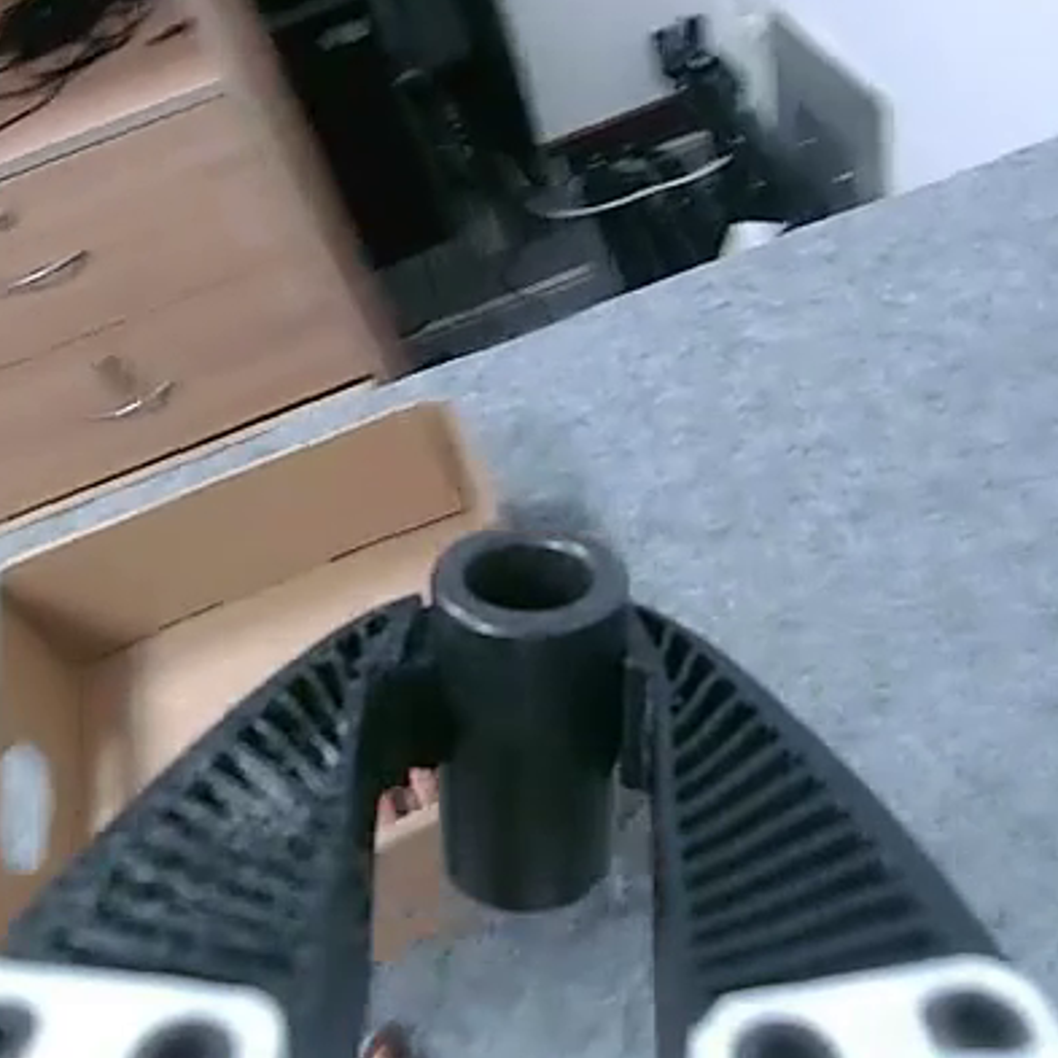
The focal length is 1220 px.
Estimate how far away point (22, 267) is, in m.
1.139
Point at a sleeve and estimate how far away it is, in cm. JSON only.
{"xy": [526, 717], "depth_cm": 12.0}
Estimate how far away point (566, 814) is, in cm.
12.8
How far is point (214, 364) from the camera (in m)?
1.279
